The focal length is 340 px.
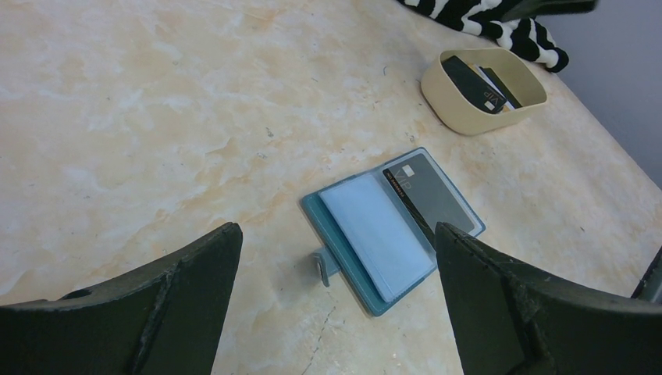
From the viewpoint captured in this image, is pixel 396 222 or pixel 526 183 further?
pixel 526 183

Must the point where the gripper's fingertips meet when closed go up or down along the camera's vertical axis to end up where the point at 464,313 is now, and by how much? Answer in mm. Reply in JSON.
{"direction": "down", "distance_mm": 23}

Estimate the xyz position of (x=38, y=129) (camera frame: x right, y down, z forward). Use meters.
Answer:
(-0.190, -0.037, 0.213)

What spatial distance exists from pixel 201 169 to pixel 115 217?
0.063 m

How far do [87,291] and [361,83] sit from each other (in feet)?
1.102

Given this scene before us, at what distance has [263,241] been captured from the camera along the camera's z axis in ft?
0.779

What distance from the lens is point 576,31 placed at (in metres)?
0.638

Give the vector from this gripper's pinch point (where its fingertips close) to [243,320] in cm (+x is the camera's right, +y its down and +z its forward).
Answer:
(-5.8, 6.3, 5.8)

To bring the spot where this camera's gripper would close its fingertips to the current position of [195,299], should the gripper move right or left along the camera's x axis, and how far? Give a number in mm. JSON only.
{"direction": "left", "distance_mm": 43}

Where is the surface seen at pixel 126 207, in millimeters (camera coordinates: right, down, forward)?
(-133, 12, 211)

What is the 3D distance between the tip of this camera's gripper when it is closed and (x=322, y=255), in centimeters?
10.4

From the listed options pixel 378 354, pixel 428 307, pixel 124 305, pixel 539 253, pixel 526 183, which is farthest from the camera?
pixel 526 183

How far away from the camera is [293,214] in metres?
0.257

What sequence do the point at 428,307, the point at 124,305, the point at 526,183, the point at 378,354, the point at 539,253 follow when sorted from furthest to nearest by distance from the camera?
the point at 526,183, the point at 539,253, the point at 428,307, the point at 378,354, the point at 124,305

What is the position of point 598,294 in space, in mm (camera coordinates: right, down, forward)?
(58, 24, 74)

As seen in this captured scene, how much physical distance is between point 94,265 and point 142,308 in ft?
0.489

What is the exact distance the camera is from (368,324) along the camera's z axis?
0.239 metres

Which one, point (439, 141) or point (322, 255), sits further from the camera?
point (439, 141)

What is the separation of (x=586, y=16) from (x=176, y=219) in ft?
2.543

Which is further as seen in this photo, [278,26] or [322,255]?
[278,26]

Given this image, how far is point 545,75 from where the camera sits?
0.597 m

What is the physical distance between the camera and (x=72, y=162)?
21.2 centimetres

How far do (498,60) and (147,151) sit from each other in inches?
18.17

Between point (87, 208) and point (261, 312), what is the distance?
124mm

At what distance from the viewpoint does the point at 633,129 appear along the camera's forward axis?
2.024ft

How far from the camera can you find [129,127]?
0.238m

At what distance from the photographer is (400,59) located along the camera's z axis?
42.6 cm
